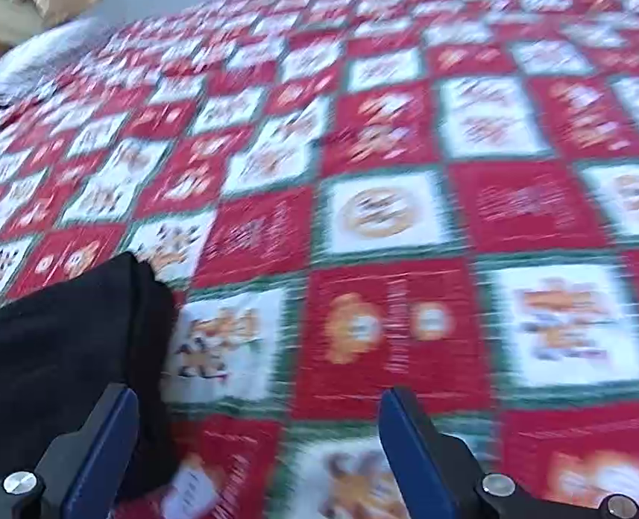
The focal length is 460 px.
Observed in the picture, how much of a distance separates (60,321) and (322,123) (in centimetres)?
29.5

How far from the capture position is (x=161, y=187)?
0.41 meters

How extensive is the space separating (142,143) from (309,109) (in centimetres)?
19.8

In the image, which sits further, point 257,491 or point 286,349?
point 286,349

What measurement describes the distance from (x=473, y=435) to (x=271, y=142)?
322 mm

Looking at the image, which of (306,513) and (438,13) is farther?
(438,13)

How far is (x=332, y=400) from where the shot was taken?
209mm

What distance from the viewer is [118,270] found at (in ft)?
0.80

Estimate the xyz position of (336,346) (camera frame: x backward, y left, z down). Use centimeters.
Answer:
(-23.1, -0.9, 4.4)

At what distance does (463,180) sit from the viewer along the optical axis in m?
0.31

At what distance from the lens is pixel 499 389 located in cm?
19.3

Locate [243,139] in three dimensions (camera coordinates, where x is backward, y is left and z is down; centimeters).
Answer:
(-44.2, 7.4, -11.9)

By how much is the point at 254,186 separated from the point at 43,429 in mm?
248

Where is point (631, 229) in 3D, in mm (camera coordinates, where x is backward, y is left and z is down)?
(-244, -201, -20)

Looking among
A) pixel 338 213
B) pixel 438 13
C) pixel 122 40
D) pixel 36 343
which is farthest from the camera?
pixel 122 40

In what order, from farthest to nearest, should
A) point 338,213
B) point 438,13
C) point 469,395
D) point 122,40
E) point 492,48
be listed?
1. point 122,40
2. point 438,13
3. point 492,48
4. point 338,213
5. point 469,395

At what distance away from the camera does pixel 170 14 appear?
1277mm

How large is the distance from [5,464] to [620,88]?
1.911ft

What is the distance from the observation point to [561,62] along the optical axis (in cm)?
42.4

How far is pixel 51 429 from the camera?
191mm

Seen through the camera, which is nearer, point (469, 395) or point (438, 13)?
point (469, 395)

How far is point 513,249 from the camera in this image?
0.830 ft

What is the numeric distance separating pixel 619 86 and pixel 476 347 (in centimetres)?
36.0
